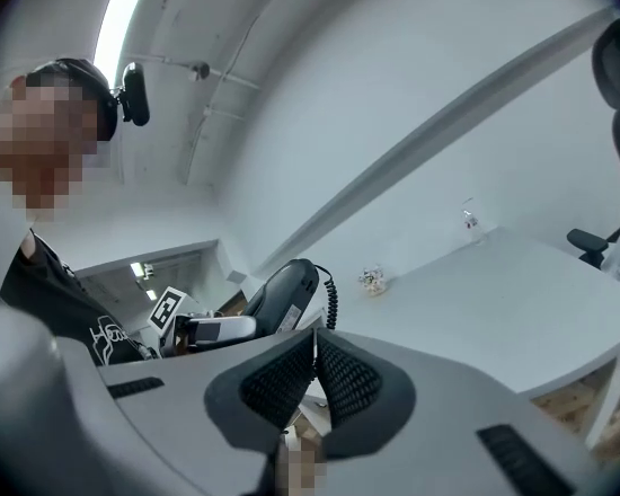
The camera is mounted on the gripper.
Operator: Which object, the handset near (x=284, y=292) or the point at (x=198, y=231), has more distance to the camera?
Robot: the point at (x=198, y=231)
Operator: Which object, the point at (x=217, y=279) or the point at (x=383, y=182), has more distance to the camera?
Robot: the point at (x=217, y=279)
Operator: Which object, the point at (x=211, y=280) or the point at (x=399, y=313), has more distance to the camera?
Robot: the point at (x=211, y=280)
